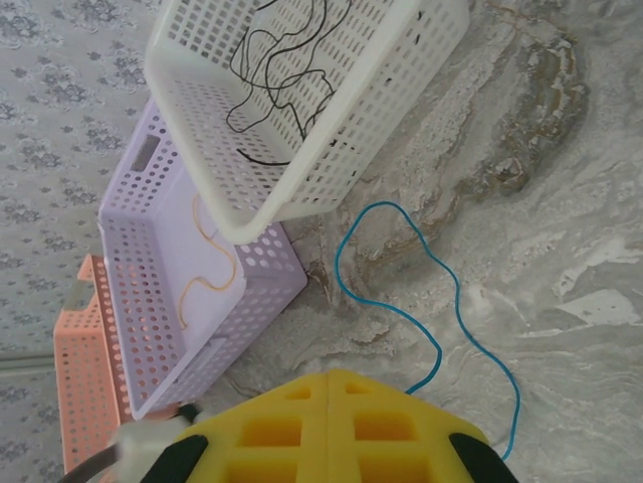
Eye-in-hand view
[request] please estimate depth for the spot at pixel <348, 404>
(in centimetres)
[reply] The spot at pixel <348, 404> is at a depth of 7.4 cm.
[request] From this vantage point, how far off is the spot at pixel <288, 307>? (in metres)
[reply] The distance from the camera to the spot at pixel <288, 307> is 0.397 m.
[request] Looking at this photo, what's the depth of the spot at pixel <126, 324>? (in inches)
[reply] The distance between the lens and the spot at pixel <126, 324> is 19.4 in.
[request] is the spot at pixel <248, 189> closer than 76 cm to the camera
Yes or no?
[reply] yes
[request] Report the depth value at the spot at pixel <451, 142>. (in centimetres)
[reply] The spot at pixel <451, 142> appears at a camera distance of 29.4 cm.
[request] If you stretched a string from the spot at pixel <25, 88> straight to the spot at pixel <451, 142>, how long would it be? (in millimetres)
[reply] A string stretched from the spot at pixel <25, 88> to the spot at pixel <451, 142> would measure 517 mm.
